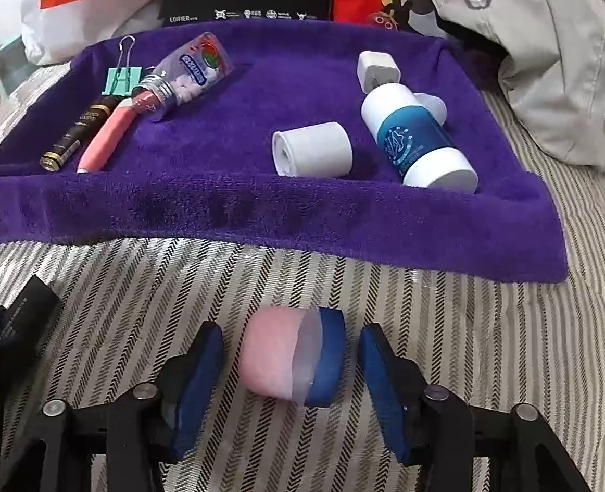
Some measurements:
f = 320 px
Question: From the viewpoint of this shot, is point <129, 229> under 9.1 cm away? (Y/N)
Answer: N

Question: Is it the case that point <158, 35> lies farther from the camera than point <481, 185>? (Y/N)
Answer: Y

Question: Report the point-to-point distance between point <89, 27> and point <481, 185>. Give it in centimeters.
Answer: around 44.2 cm

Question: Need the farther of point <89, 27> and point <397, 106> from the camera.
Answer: point <89, 27>

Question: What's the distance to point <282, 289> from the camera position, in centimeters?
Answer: around 13.6 cm

